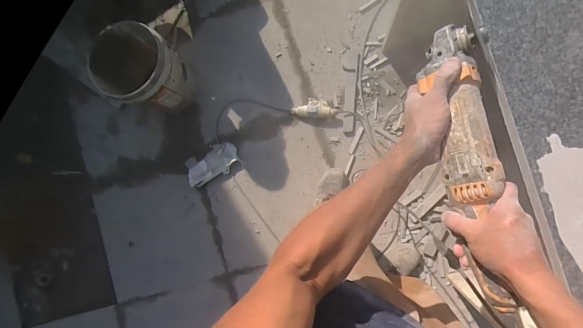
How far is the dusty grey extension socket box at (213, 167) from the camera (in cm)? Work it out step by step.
Opposite edges: (187, 175), (236, 151)
Real size ≈ 24.3 cm
Apparent size = √((236 - 187)² + (175 - 151)²) = 55 px
Focal length ≈ 280 px
Distance from the camera = focal length × real size / apparent size = 280 × 24.3 / 55 = 123.7 cm
